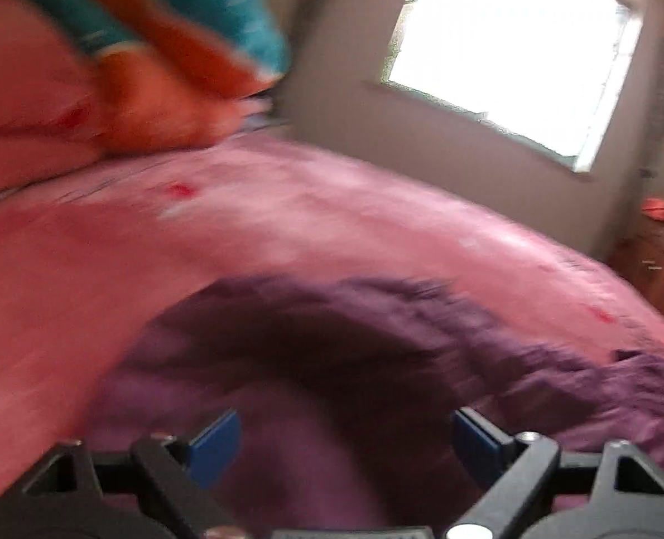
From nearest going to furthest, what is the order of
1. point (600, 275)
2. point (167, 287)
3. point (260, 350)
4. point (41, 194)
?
1. point (260, 350)
2. point (167, 287)
3. point (41, 194)
4. point (600, 275)

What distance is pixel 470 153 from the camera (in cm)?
228.7

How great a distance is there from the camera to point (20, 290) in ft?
0.992

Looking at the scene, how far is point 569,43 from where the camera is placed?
1.966m

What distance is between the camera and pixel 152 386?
20.7cm

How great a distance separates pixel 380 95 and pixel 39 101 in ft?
7.076

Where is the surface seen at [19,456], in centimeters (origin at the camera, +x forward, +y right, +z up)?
(16.7, -17.9, -9.8)

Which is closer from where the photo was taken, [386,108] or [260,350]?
[260,350]

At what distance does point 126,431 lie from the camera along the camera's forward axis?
174mm

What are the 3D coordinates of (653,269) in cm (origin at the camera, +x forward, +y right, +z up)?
(172.1, 168.7, 5.5)

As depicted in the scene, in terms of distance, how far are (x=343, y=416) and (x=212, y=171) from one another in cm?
65.5

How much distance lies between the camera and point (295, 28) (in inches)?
86.70

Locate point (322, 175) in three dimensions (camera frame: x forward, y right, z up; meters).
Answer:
(1.044, -0.024, 0.241)

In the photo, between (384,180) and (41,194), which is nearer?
(41,194)

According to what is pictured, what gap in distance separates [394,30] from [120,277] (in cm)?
234.1

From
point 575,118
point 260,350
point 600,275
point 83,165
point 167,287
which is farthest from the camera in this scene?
point 575,118

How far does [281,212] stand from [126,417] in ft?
1.641

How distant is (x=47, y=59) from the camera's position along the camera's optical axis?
0.398 m

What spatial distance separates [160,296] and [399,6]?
2.413 meters

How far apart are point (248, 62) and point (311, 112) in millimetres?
1684

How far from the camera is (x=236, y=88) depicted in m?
0.866

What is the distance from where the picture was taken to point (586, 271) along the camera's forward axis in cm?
116.1

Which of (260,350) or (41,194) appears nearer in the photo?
(260,350)
